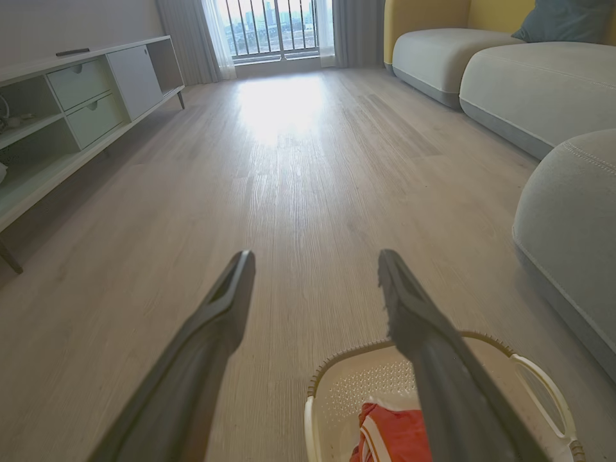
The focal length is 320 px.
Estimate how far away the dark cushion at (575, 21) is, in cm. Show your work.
Physical size: about 38.1 cm
Edge pixels: (523, 21), (610, 21)
Size in the image = 610 - 523 = 87 px
Distance from the camera = focal length * physical size / size in the image = 320 * 38.1 / 87 = 140.1 cm
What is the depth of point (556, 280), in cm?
57.0
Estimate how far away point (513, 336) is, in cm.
62.0
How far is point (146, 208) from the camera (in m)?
1.159
